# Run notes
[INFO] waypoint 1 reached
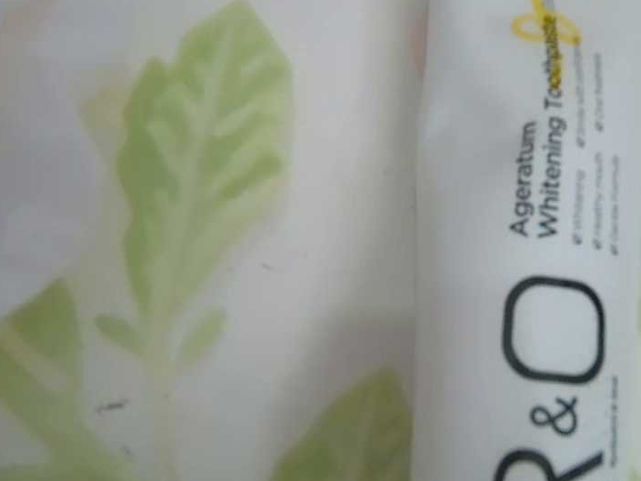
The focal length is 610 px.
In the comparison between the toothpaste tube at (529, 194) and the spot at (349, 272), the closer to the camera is the toothpaste tube at (529, 194).
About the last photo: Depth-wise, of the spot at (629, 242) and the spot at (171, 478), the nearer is the spot at (629, 242).
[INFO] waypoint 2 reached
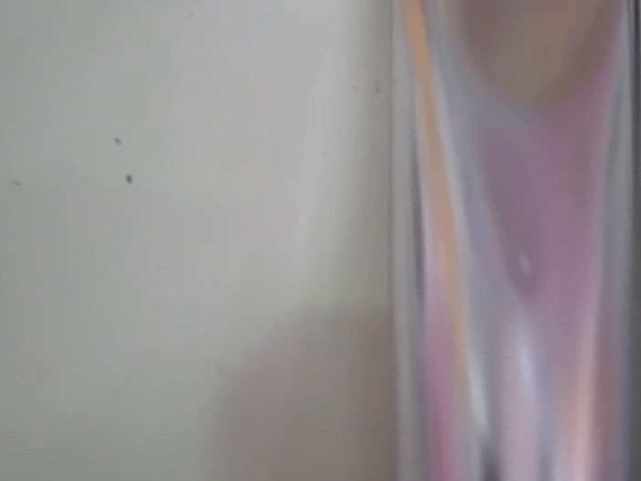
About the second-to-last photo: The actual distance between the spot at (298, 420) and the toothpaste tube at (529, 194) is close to 5 cm.
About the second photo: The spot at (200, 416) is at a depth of 11 cm.
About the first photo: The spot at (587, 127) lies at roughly 9 cm from the camera.
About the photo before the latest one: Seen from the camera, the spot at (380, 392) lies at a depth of 11 cm.
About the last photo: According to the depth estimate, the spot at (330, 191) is 11 cm from the camera.
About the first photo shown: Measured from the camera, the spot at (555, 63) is 9 cm away.
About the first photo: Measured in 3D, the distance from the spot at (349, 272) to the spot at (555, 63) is 5 cm.
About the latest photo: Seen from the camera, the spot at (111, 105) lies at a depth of 12 cm.
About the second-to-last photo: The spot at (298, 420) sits 11 cm from the camera.
